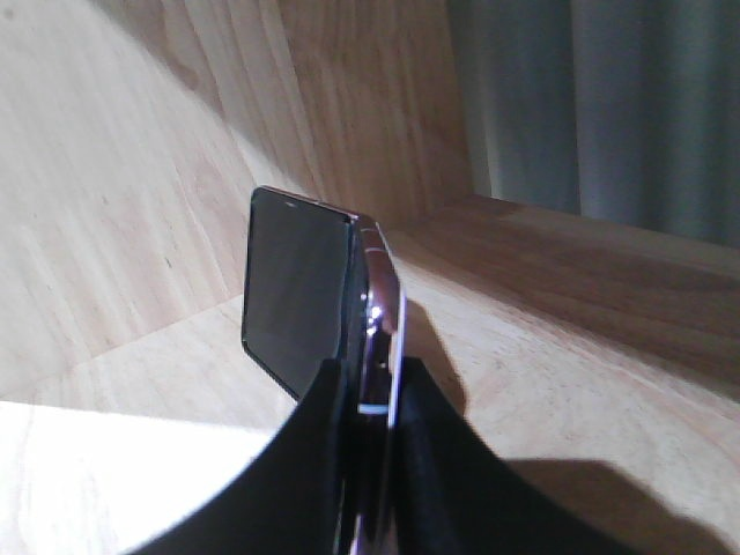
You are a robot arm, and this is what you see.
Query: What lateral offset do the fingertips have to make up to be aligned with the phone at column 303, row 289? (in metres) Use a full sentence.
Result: In the left-right direction, the phone at column 303, row 289 is displaced from the claw by 0.024 metres left.
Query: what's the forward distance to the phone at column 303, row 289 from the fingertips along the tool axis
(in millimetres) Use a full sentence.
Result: In the gripper's forward direction, the gap from the tips to the phone at column 303, row 289 measures 86 millimetres.
